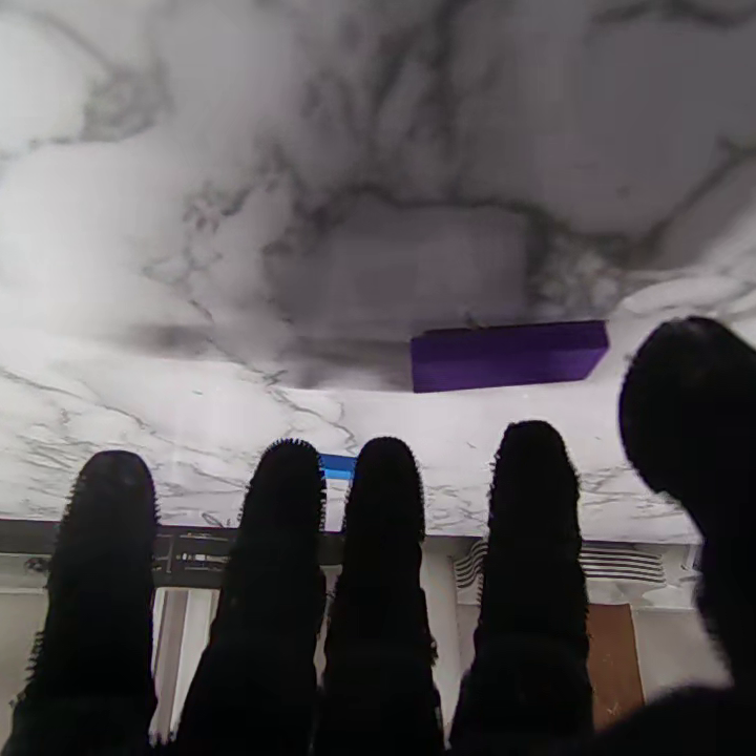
[request] Could you estimate how far the purple domino is from the camera (centimeters)? Round it.
[reply] About 13 centimeters
